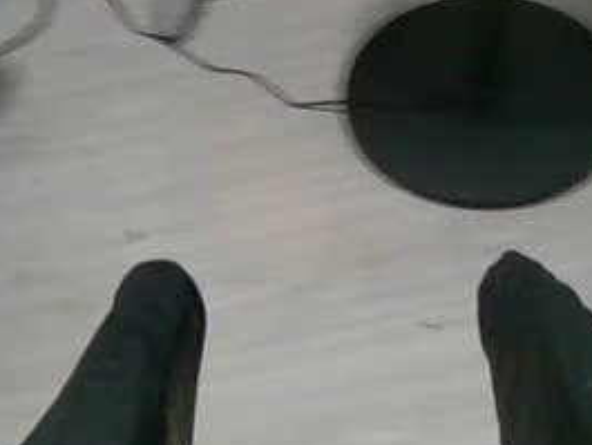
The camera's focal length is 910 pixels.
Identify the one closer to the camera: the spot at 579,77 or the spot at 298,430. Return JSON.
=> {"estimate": "spot at 298,430"}
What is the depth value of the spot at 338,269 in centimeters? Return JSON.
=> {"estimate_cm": 94.9}
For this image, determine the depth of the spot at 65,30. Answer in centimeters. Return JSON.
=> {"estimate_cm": 121.7}
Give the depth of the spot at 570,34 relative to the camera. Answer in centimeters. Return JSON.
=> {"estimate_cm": 106.4}
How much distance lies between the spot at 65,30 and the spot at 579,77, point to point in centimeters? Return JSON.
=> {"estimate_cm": 67.4}
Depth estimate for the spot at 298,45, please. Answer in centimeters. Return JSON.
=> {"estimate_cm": 114.2}
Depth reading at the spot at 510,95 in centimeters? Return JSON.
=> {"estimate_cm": 102.4}
